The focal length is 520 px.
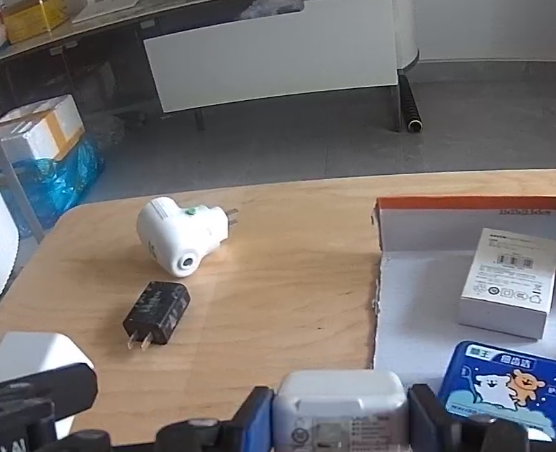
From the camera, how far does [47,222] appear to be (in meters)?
1.340

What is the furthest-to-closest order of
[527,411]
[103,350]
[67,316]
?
[67,316] > [103,350] > [527,411]

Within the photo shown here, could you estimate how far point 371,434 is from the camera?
4.48 inches

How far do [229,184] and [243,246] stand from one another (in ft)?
2.979

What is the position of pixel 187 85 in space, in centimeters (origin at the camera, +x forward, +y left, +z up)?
(128.7, 23.4, 35.8)

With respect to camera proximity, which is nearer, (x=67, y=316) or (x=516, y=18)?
(x=67, y=316)

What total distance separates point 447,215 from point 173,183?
1.116 m

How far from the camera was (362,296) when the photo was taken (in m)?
0.371

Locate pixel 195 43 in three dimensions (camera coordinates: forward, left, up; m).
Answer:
(1.211, 0.208, 0.447)

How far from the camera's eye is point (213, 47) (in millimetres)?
1215

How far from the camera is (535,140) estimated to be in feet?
4.154

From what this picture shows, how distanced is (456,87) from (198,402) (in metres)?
1.534

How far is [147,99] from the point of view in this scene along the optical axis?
5.323 feet

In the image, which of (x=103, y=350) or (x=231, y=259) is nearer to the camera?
(x=103, y=350)

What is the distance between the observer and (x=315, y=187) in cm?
50.2

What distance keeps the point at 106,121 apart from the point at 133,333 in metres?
1.393

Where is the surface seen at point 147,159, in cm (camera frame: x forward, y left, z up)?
(156.6, 40.4, 20.8)

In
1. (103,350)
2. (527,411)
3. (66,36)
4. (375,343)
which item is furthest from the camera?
(66,36)

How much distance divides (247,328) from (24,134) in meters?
1.121

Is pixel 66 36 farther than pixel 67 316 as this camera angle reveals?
Yes

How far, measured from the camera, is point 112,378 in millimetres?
351

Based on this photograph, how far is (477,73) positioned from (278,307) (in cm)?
152.0

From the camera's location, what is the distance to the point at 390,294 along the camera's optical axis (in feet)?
1.189
